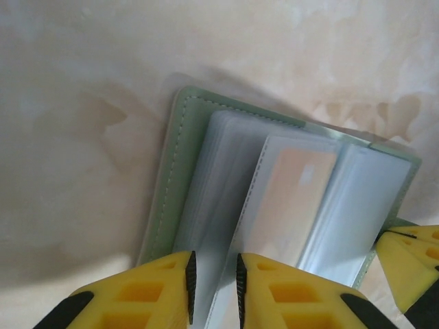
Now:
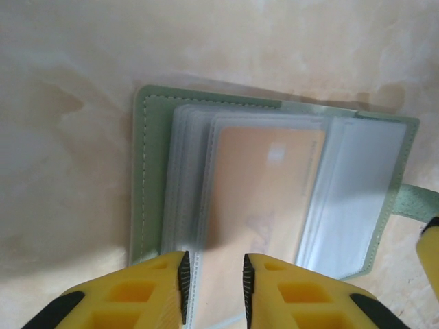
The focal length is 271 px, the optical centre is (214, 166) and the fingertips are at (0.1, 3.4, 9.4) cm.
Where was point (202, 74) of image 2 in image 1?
[239, 84]
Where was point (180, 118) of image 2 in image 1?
[216, 123]
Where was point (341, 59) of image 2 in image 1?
[366, 71]
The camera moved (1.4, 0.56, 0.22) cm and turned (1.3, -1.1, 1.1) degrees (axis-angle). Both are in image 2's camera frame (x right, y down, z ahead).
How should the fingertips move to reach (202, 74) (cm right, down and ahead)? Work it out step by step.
In image 1: (239, 84)
Lens distortion: small
Without the rotation = (239, 84) rotated by (-1.3, 1.1, -1.1) degrees = (243, 90)
Disparity in x = 243 − 202 = 41 px
Pixels from centre = 243 − 214 = 29 px
Depth = (focal length × move right − pixels from centre × move ahead) / disparity = (271 × 1.4 − 29 × 0.22) / 41 = (379.4 − 6.38) / 41 = 373.02 / 41 = 9.1 cm
Right of the camera = (x − centre x) × depth / focal length = (202 − 214) × 9.1 / 271 = -0.4 cm
Down from the camera = (y − centre y) × depth / focal length = (74 − 166) × 9.1 / 271 = -3.1 cm
Offset = (right, down, depth) − fingertips = (-0.4, -3.1, 9.1) − (0.1, 3.4, 9.4) = (-0.5, -6.5, -0.3) cm
If I closed now, would that point be between the fingertips? no
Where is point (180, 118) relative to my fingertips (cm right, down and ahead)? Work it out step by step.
In image 1: (216, 123)
Lens distortion: small
Without the rotation = (216, 123) rotated by (-1.3, 1.1, -1.1) degrees = (220, 129)
Disparity in x = 220 − 180 = 40 px
Pixels from centre = 220 − 214 = 6 px
Depth = (focal length × move right − pixels from centre × move ahead) / disparity = (271 × 1.4 − 6 × 0.22) / 40 = (379.4 − 1.32) / 40 = 378.08 / 40 = 9.5 cm
Right of the camera = (x − centre x) × depth / focal length = (180 − 214) × 9.5 / 271 = -1.2 cm
Down from the camera = (y − centre y) × depth / focal length = (118 − 166) × 9.5 / 271 = -1.7 cm
Offset = (right, down, depth) − fingertips = (-1.2, -1.7, 9.5) − (0.1, 3.4, 9.4) = (-1.3, -5.1, 0.1) cm
If I closed now, would that point be between the fingertips? no
